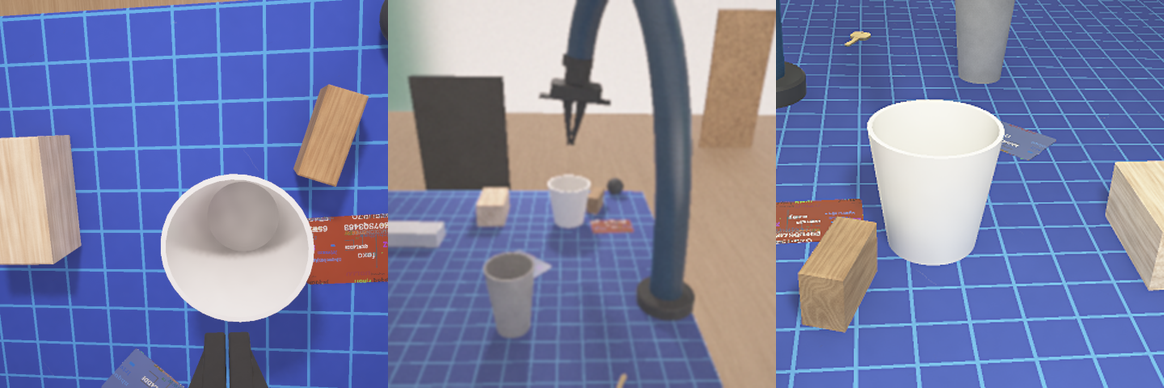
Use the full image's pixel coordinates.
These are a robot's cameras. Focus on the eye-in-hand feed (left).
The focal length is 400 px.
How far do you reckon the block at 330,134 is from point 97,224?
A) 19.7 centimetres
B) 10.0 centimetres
A
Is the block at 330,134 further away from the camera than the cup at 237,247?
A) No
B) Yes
A
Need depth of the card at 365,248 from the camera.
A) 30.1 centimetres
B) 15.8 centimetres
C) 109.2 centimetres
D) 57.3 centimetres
A
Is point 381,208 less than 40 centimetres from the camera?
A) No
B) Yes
B
